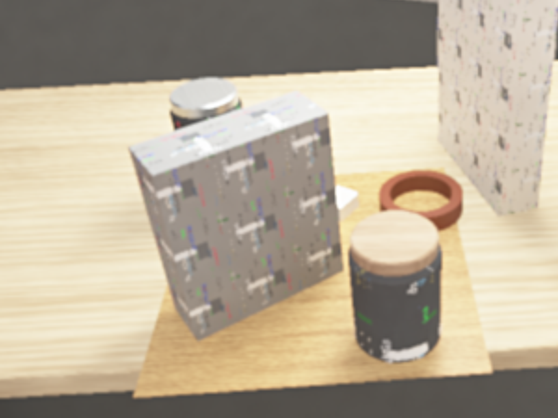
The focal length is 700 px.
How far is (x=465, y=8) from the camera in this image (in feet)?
2.552

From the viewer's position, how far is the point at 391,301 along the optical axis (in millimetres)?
603

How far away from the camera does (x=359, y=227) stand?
2.067 ft

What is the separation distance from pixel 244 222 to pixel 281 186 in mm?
48

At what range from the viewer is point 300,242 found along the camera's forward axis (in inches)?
28.34

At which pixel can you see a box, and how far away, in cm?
(242, 209), 66.5 cm

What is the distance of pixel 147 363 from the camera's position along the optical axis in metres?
0.703

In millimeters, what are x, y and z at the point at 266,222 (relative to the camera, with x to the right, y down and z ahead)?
(-10, 12, 686)

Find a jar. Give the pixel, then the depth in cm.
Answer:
[397,285], 59.1 cm

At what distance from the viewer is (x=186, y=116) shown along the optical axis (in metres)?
0.808

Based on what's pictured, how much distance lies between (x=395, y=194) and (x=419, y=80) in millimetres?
344

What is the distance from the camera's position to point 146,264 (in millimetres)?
830

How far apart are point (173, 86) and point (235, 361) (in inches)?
25.64

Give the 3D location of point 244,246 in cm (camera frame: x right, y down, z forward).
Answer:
(-3.1, 3.5, 68.7)

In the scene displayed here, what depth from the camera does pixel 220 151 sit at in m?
0.624
